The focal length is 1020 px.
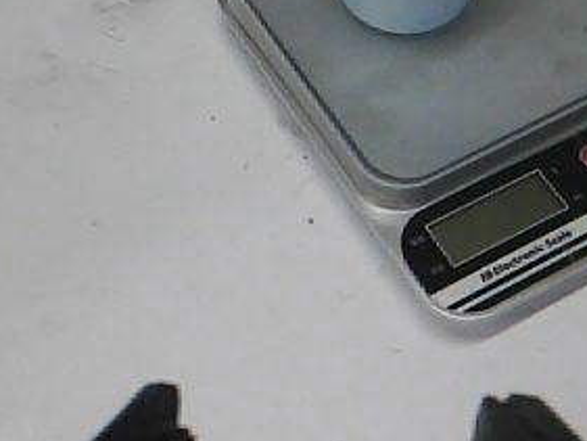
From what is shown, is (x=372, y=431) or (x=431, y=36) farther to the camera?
(x=431, y=36)

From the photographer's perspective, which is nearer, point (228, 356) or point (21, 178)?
point (228, 356)

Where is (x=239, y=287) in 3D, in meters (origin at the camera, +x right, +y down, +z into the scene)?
(-0.021, 0.026, 0.403)

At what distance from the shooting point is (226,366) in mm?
386

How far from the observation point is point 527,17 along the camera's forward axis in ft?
1.391

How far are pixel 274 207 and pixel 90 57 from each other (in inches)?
4.58

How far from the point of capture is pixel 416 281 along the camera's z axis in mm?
378

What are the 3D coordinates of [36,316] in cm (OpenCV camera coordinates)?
(-9.8, 3.7, 39.9)

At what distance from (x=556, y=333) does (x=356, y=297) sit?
3.08 inches

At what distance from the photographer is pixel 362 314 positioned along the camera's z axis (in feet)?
1.295

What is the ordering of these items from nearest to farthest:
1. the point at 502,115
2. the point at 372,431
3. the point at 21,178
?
the point at 372,431, the point at 502,115, the point at 21,178

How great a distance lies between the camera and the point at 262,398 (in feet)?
1.240

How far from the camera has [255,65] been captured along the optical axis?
46.0 centimetres

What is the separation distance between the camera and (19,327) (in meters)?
0.397

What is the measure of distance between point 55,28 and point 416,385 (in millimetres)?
235

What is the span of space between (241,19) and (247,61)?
0.090 ft

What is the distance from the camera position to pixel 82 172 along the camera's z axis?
434mm

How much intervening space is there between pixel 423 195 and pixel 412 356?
0.061 meters

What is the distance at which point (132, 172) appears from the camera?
43.3 cm

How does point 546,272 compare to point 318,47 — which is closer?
point 546,272

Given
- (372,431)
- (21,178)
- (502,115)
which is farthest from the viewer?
(21,178)

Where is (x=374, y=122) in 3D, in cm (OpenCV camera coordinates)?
(3.2, -3.8, 39.7)

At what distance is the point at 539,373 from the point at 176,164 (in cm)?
17.2
